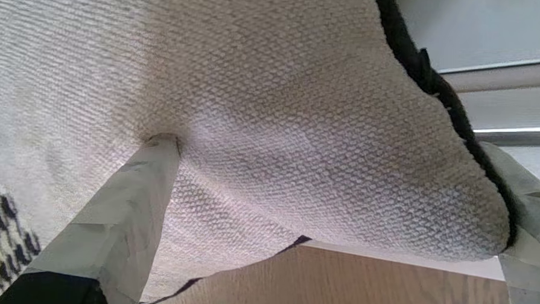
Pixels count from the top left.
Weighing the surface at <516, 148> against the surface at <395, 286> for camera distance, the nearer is the surface at <516, 148>.
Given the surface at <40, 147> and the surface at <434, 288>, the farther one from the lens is the surface at <434, 288>.
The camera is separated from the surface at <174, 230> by 15.5cm.
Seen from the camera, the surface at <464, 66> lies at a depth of 17.5cm.
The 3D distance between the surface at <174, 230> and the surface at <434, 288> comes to 20.3cm.
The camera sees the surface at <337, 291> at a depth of 32.4cm.
